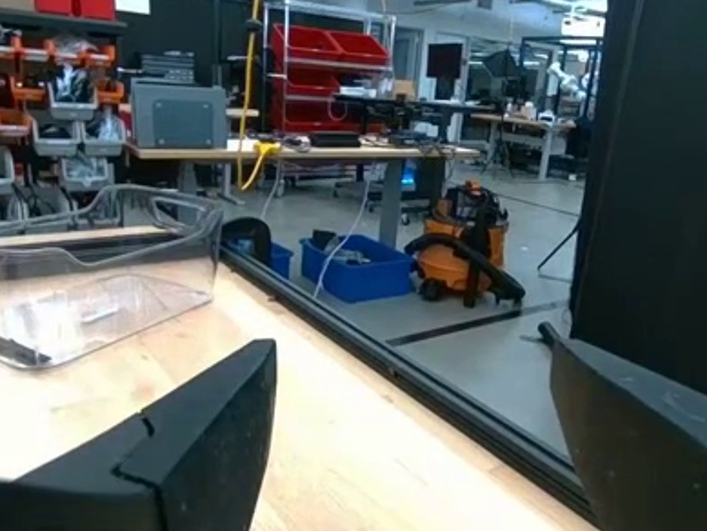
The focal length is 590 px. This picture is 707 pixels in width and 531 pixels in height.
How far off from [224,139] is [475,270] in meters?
1.297

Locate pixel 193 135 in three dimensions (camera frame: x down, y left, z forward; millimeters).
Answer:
(-482, 592, 2181)

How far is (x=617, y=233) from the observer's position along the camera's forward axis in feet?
7.291

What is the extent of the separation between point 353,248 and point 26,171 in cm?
151.7

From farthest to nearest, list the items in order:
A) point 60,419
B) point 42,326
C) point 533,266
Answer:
point 533,266, point 42,326, point 60,419

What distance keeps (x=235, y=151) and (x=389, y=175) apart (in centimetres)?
101.1

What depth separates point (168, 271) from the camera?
72.7 centimetres

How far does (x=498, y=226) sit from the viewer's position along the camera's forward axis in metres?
2.807

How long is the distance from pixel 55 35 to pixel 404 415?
1944mm

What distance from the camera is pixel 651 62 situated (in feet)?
6.636

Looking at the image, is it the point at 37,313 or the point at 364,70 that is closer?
the point at 37,313

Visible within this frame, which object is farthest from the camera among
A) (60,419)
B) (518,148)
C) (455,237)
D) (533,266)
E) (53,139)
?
(518,148)

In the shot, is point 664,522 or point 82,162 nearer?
point 664,522

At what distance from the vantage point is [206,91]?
216.6cm

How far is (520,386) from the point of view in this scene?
2.114 metres

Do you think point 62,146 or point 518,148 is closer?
point 62,146

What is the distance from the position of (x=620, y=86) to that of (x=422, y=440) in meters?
2.159

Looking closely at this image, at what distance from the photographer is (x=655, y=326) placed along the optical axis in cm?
203.0

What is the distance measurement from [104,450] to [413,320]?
8.390ft

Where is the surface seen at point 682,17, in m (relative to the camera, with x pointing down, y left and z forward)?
(-0.808, -1.071, 1.884)

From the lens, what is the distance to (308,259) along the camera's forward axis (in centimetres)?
294.6

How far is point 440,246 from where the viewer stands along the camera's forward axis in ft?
9.280

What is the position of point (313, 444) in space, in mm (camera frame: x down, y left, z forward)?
(127, 28, 418)
